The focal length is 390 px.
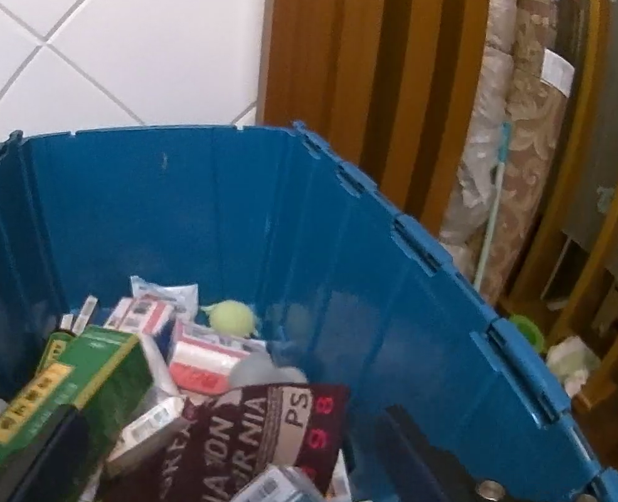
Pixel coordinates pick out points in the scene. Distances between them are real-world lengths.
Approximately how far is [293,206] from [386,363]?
0.26 meters

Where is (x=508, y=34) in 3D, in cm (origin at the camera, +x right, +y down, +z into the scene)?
(53.1, -55.3, 77.6)

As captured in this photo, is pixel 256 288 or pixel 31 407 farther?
pixel 256 288

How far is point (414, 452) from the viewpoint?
8.8 cm

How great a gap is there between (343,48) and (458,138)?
35.2cm

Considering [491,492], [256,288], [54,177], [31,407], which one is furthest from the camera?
[256,288]

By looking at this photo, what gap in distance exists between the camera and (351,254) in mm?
334

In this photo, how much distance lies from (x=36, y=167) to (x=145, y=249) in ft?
0.67

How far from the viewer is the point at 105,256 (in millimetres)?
509

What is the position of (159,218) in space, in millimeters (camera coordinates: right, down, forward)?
(-207, -48, 512)

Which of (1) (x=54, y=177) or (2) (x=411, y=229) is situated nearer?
(2) (x=411, y=229)

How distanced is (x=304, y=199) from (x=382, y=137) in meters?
0.42

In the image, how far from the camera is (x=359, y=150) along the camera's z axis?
2.532 feet

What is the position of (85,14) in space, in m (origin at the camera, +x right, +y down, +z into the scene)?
(-0.391, -0.476, 0.547)

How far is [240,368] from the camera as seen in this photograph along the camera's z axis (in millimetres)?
373

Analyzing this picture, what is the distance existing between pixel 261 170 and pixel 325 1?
15.06 inches

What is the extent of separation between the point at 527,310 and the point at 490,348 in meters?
1.20

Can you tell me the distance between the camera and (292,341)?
46.0cm

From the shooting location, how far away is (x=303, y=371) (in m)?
0.41

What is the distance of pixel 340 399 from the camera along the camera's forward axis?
0.961 feet

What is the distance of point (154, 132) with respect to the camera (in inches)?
18.26

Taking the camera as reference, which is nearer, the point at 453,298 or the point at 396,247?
the point at 453,298

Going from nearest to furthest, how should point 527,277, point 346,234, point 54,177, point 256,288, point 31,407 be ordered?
point 31,407, point 346,234, point 54,177, point 256,288, point 527,277
